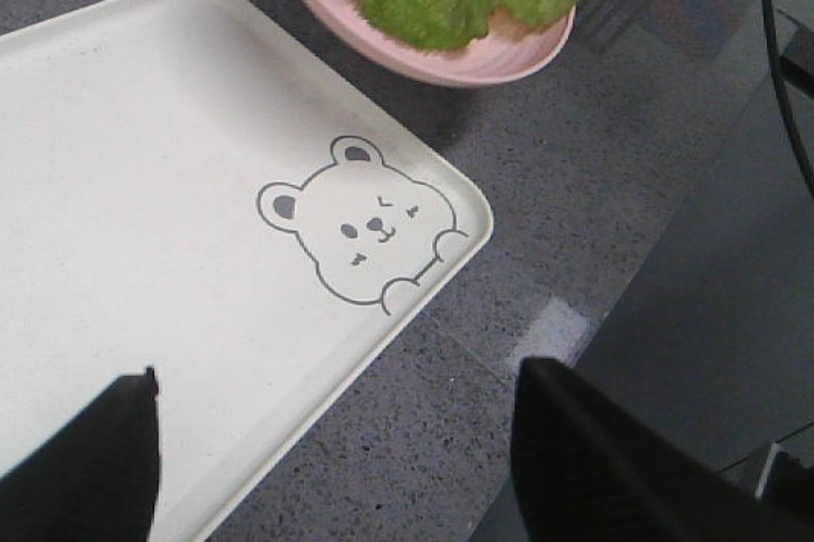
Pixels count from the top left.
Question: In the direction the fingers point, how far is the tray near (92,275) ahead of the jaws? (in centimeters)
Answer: Roughly 21.9 centimeters ahead of the tips.

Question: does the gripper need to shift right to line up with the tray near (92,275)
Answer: No.

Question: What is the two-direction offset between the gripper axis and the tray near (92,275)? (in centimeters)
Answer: It's 10.7 centimeters left and 7.8 centimeters down in the gripper's frame.

